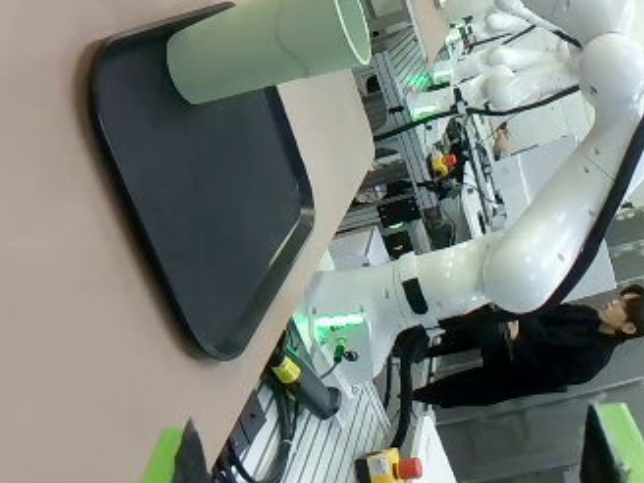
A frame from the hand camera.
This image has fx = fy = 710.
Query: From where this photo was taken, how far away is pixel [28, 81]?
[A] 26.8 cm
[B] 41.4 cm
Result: B
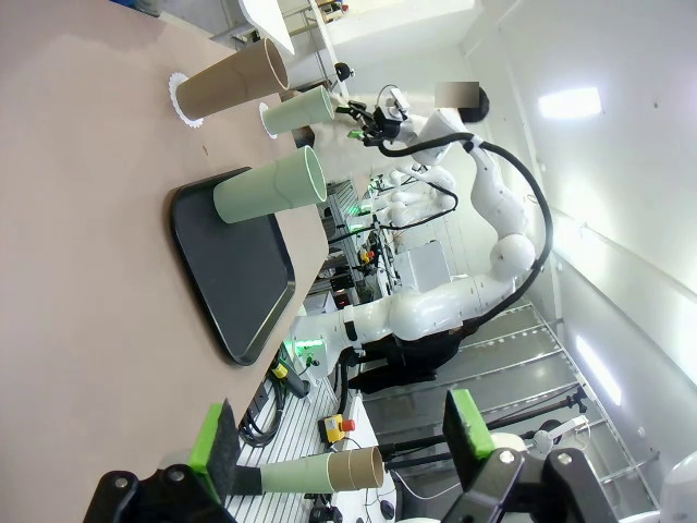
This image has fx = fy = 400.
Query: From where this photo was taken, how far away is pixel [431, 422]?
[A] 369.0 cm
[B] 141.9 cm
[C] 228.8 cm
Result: A
